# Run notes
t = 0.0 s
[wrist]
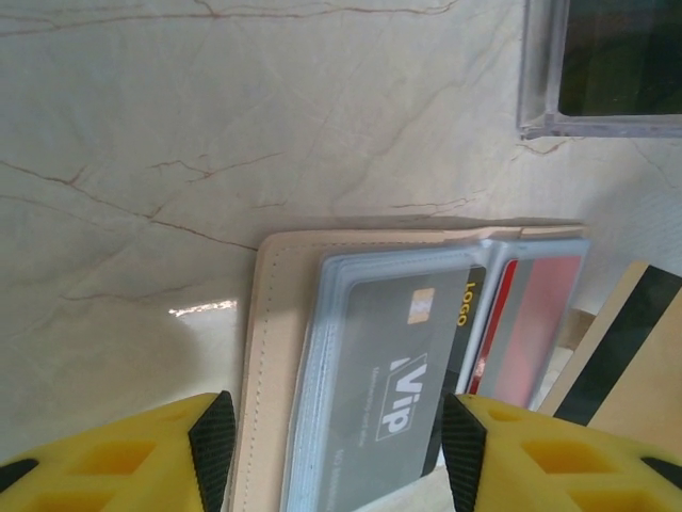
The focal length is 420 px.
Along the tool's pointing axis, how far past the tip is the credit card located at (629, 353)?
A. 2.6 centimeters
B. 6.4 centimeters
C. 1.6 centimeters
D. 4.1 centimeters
B
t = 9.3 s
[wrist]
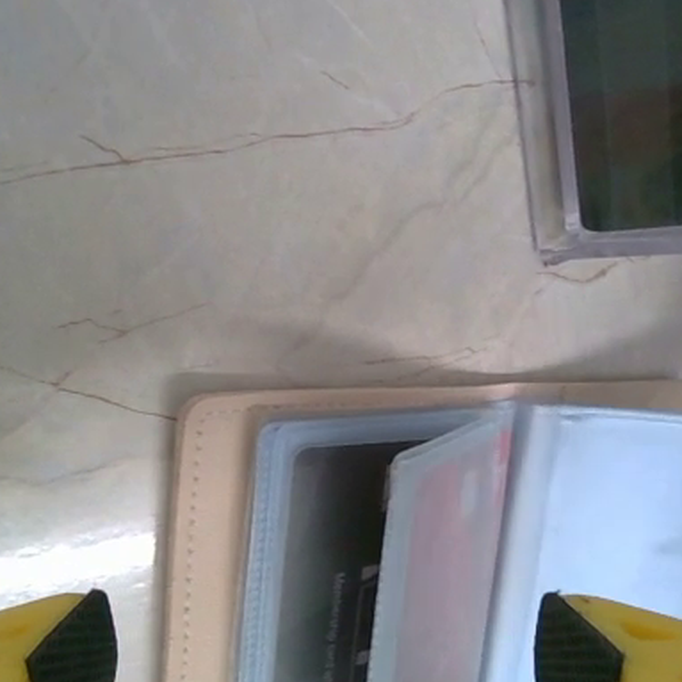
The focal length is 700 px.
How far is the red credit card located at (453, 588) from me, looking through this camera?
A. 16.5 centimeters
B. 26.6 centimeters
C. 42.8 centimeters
A
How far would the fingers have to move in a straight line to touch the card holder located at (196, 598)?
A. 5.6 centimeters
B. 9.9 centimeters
A
